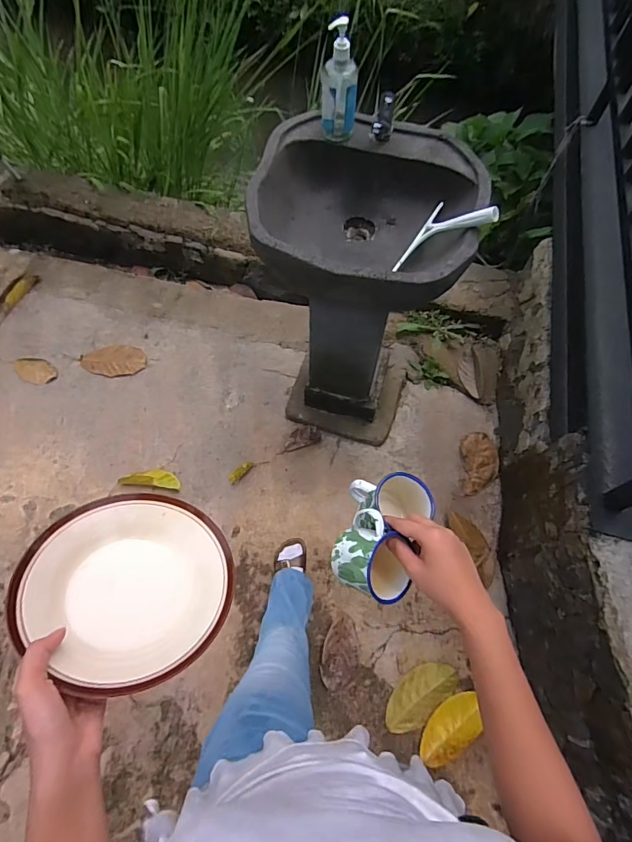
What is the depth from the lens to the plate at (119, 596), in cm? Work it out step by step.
Edge pixels: (7, 596), (233, 596)
Actual span parallel to the image plane ≈ 23.5 cm
Span in pixels = 233 - 7 = 226 px
Focal length ≈ 450 px
Depth = focal length × actual span / span in pixels = 450 × 23.5 / 226 = 46.8 cm
